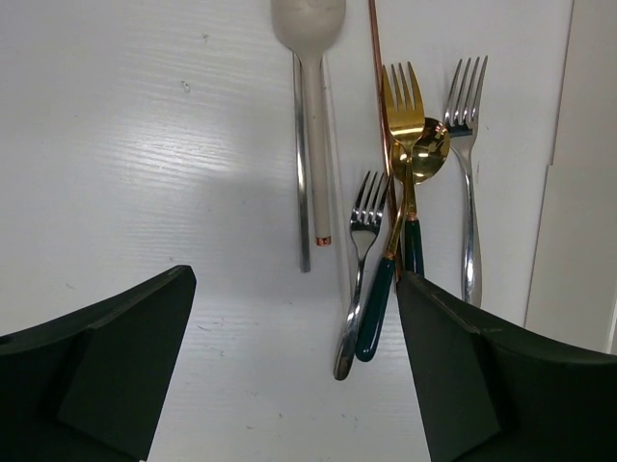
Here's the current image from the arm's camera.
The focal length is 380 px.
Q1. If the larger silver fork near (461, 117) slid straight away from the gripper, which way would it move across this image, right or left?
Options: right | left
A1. right

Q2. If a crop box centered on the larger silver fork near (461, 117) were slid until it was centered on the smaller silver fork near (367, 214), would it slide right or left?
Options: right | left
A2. left

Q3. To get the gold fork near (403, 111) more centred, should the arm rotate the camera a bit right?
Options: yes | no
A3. yes

